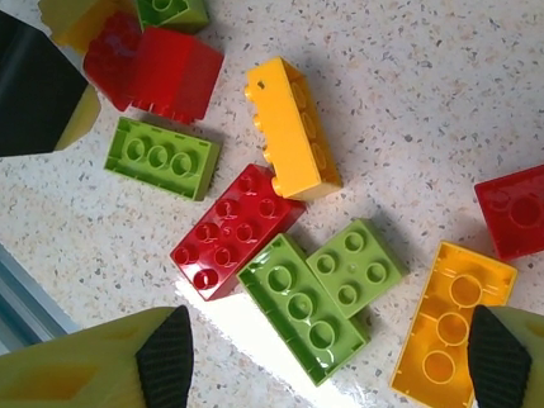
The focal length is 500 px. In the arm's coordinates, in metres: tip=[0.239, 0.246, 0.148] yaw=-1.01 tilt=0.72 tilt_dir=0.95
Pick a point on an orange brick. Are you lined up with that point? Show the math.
Orange brick: pixel (454, 325)
Where the gripper would land, going straight down: (421, 284)
Error right in the picture ≈ 0.012 m
Error up in the picture ≈ -0.016 m
Picture right, in the arm's axes = (cos(yaw), sin(yaw)) = (cos(-1.01), sin(-1.01)) = (0.532, -0.847)
Picture up, in the arm's axes = (-sin(yaw), cos(yaw)) = (0.847, 0.532)
Move = error right × picture right + error up × picture up = 0.012 × (0.532, -0.847) + (-0.016) × (0.847, 0.532) = (-0.007, -0.019) m
Goal = tip + move = (0.239, 0.246) + (-0.007, -0.019) = (0.232, 0.227) m
Distance to move = √((-0.007)² + (-0.019)²) = 0.02025 m
Lined up (within 0.02 m)? 0.02025 ≥ 0.02, so no
